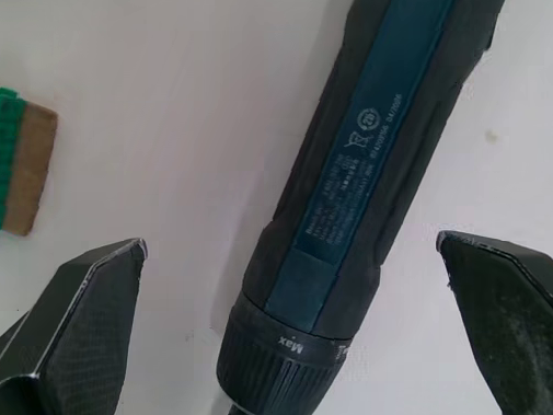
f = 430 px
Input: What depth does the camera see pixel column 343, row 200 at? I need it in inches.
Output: It's roughly 5 inches from the lens.
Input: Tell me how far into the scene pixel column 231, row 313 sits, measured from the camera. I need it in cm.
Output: Depth: 14 centimetres.
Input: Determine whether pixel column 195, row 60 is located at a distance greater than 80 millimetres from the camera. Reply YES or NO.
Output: YES
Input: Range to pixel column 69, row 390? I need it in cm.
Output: Around 6 centimetres.
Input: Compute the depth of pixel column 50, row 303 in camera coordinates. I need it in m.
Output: Looks like 0.07 metres.
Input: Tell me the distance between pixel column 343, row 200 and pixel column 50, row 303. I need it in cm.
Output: I'd say 8 centimetres.
